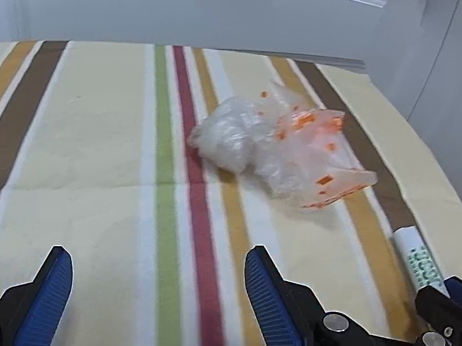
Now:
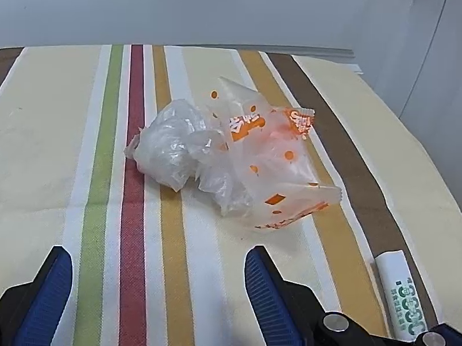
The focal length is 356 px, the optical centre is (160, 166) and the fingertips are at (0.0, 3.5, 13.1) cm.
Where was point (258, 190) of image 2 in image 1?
[309, 173]
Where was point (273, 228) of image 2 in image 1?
[316, 207]
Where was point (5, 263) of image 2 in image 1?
[86, 234]
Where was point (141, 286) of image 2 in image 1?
[212, 255]
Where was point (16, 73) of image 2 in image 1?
[67, 63]
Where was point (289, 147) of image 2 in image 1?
[331, 140]
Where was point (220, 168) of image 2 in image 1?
[272, 156]
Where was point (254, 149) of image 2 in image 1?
[305, 140]
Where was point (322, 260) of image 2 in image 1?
[354, 235]
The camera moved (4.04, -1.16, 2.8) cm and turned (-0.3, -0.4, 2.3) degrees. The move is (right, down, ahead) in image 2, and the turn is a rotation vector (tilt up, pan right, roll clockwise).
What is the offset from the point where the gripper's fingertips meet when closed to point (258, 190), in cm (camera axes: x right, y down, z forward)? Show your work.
Match in image 1: (309, 173)
Lens distortion: too large to triangulate
Estimated depth ~ 15.7 cm
Right of the camera ~ 4.5 cm
Down from the camera ~ 1.1 cm
Offset = (right, down, depth) - fingertips = (4.5, 1.1, 15.7) - (0.0, 3.5, 13.1) = (4.5, -2.4, 2.6) cm
Between the fingers? no
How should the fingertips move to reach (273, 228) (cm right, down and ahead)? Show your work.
Match in image 1: (316, 207)
Lens distortion: too large to triangulate
Estimated depth ~ 17.3 cm
Right of the camera ~ 5.8 cm
Down from the camera ~ 3.2 cm
Offset = (right, down, depth) - fingertips = (5.8, 3.2, 17.3) - (0.0, 3.5, 13.1) = (5.8, -0.3, 4.2) cm
Between the fingers? no
